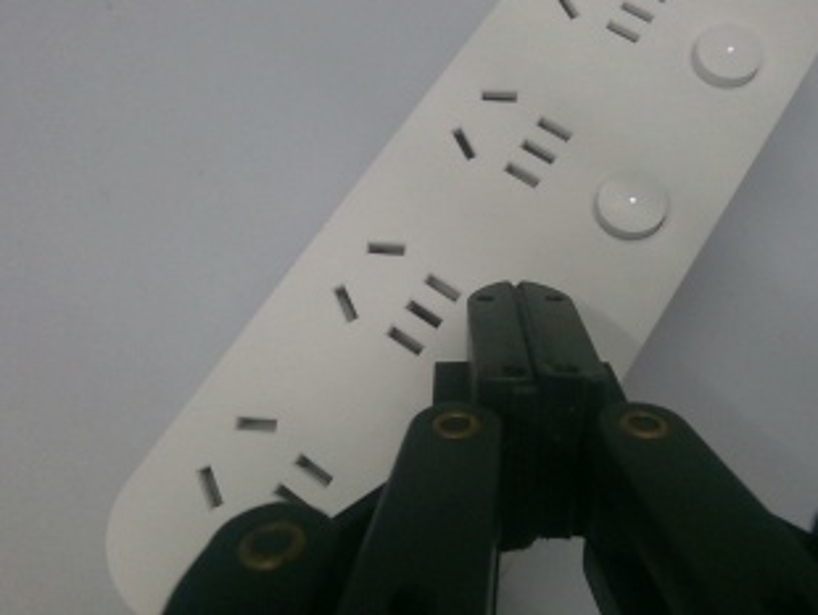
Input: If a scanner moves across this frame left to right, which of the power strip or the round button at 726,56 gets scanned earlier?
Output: the power strip
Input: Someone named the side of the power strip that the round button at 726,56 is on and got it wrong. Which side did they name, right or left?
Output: left
